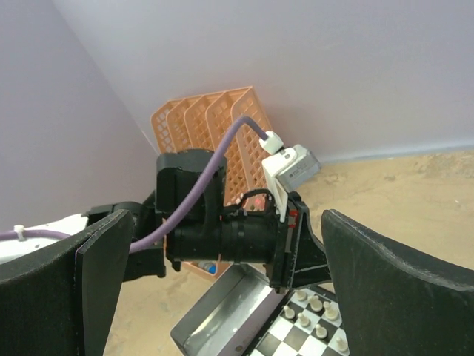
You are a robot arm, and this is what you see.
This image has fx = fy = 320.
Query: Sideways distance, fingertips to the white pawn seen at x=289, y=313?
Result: Right 0.099 meters
